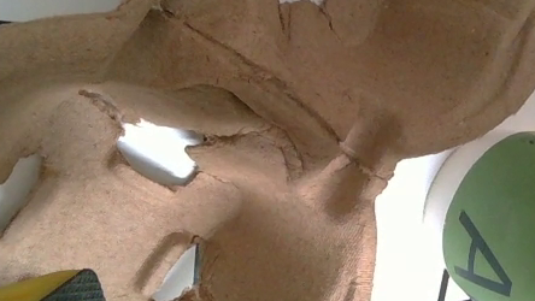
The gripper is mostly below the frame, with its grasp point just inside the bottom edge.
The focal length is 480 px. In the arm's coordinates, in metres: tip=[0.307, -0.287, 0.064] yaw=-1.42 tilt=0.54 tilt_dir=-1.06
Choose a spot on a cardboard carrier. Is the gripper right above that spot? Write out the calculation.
Cardboard carrier: pixel (300, 99)
Where the gripper would land: (259, 211)
Error right in the picture ≈ -0.002 m
Error up in the picture ≈ 0.038 m
Picture right, in the arm's axes = (cos(yaw), sin(yaw)) = (cos(-1.42), sin(-1.42)) = (0.150, -0.989)
Picture up, in the arm's axes = (-sin(yaw), cos(yaw)) = (0.989, 0.150)
Move = error right · picture right + error up · picture up = -0.002 · (0.150, -0.989) + 0.038 · (0.989, 0.150) = (0.037, 0.008) m
Goal = tip + move = (0.307, -0.287) + (0.037, 0.008) = (0.344, -0.279) m
Distance to move = √(0.037² + 0.008²) = 0.038 m
Lined up (within 0.02 m)? 0.038 ≥ 0.02, so no
